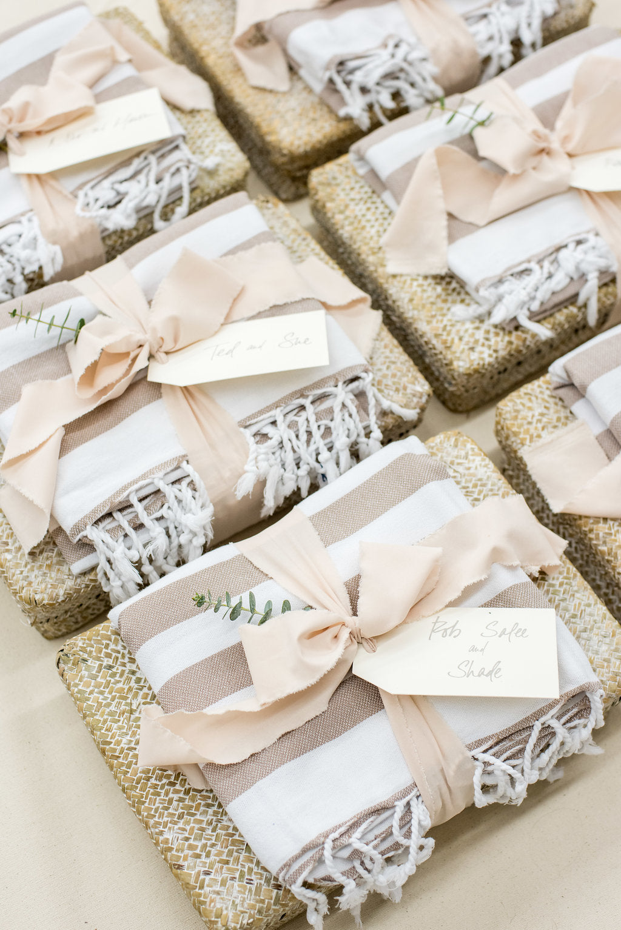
measured depth of the cream paper name tag located at (469, 654): 0.760m
the ribbon knot located at (336, 637) observed depth: 0.764m
distance camera to the spot at (595, 179): 0.915m
depth at the rolled striped fabric located at (352, 746): 0.754m
camera distance difference the spot at (244, 48) vs the eucalyptus sprig located at (238, 606): 0.267m
